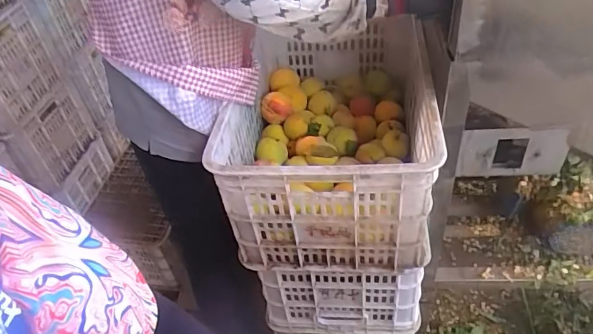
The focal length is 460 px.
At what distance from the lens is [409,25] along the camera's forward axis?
886mm

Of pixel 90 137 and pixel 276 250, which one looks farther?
pixel 90 137

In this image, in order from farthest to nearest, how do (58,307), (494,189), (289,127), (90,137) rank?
(90,137), (494,189), (289,127), (58,307)

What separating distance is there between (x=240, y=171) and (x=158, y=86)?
0.18 m

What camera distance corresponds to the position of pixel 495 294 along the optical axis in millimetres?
1503

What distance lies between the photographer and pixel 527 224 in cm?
110.5

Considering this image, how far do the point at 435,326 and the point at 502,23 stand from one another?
1.01 meters

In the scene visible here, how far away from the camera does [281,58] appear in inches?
44.40

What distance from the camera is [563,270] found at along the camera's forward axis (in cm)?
106.0

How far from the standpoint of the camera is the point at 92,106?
1741 mm

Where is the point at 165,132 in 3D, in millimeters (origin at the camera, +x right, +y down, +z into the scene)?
(-219, -58, 770)

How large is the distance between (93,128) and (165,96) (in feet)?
3.94

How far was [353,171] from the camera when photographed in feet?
2.09

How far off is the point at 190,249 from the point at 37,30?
3.046ft

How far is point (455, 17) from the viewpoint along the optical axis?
780 mm

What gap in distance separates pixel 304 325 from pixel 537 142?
61.8 centimetres

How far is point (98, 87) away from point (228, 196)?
1276mm

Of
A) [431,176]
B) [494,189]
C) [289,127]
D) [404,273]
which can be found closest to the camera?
[431,176]

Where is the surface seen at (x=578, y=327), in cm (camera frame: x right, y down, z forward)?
(83.9, 47.8, 137.2)

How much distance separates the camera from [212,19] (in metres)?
0.68

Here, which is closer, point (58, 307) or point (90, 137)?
point (58, 307)

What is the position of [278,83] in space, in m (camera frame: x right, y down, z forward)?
(-0.039, -0.184, 1.009)

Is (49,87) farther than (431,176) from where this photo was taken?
Yes
